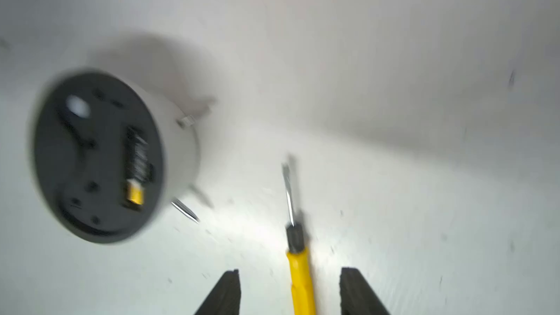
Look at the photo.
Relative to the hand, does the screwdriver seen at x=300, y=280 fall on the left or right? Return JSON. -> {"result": "right"}
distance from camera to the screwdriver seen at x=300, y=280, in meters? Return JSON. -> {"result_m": 0.184}
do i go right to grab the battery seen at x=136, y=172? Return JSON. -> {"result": false}
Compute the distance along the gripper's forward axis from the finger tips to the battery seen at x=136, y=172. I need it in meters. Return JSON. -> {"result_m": 0.076}
